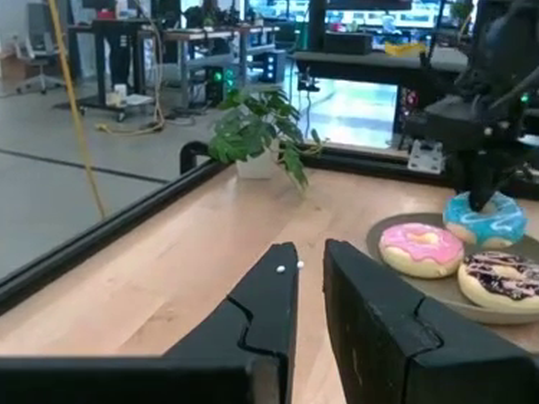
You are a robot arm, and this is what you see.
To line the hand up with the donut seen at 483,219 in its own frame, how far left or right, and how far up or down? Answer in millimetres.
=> 212 millimetres right; 150 millimetres down
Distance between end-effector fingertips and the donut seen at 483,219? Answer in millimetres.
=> 419 millimetres
